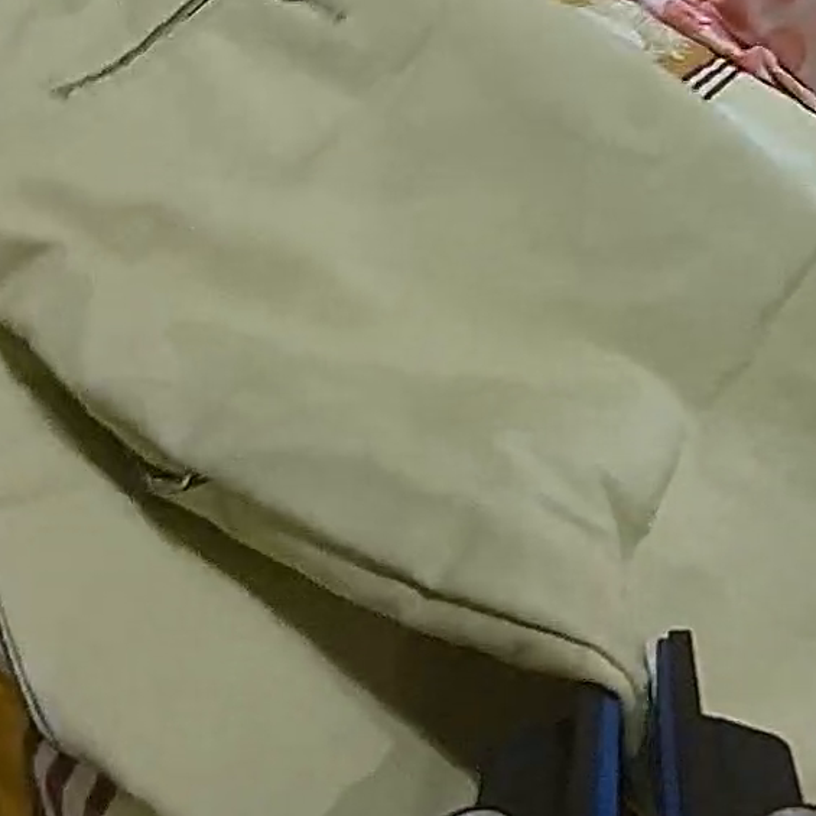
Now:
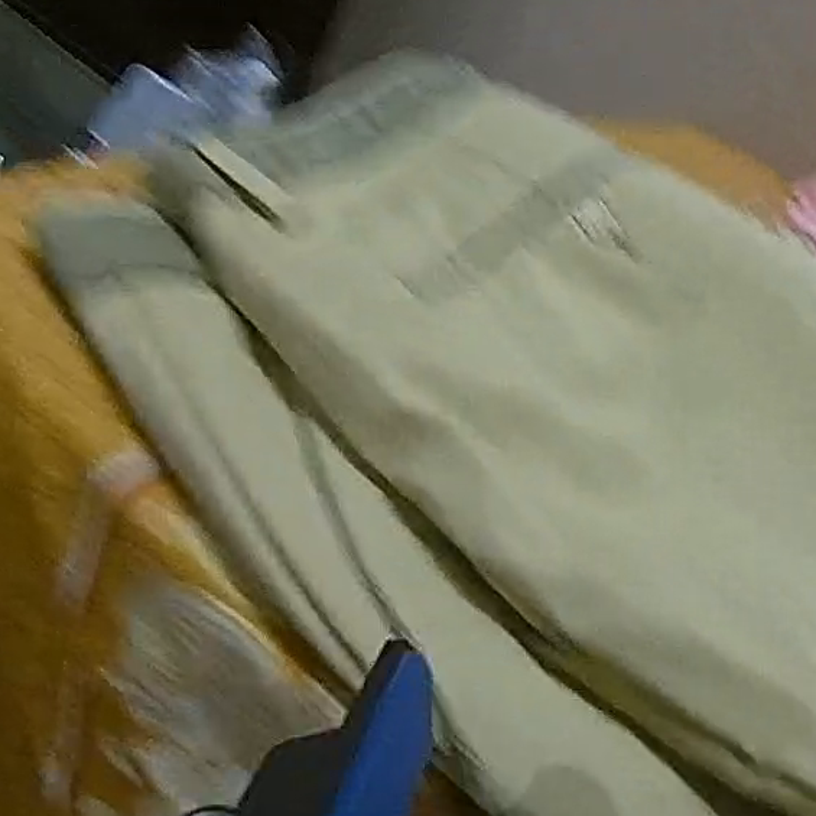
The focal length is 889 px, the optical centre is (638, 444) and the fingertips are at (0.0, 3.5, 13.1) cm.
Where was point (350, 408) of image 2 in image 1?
out of view
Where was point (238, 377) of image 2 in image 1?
out of view
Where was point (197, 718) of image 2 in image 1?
out of view
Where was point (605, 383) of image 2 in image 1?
[284, 173]
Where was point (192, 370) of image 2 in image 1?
out of view
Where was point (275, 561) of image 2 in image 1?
out of view
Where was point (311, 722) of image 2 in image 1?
out of view
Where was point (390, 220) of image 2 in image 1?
[57, 20]
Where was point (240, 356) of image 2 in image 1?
out of view
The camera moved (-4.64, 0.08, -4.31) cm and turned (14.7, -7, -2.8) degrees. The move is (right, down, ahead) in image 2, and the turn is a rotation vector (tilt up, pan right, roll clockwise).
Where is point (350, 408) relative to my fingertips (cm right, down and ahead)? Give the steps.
In image 1: out of view, so can't triangulate
Depth ≈ 19.4 cm
Right of the camera ≈ -6.5 cm
Down from the camera ≈ -0.8 cm
Offset = (right, down, depth) − fingertips = (-6.5, -0.8, 19.4) − (0.0, 3.5, 13.1) = (-6.5, -4.3, 6.3) cm
Is that point where the fingertips would close? no
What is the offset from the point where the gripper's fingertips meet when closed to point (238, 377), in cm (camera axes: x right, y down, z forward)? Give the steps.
In image 1: out of view, so can't triangulate
Depth ≈ 18.9 cm
Right of the camera ≈ -9.2 cm
Down from the camera ≈ -1.5 cm
Offset = (right, down, depth) − fingertips = (-9.2, -1.5, 18.9) − (0.0, 3.5, 13.1) = (-9.2, -5.0, 5.8) cm
Is that point where the fingertips would close? no
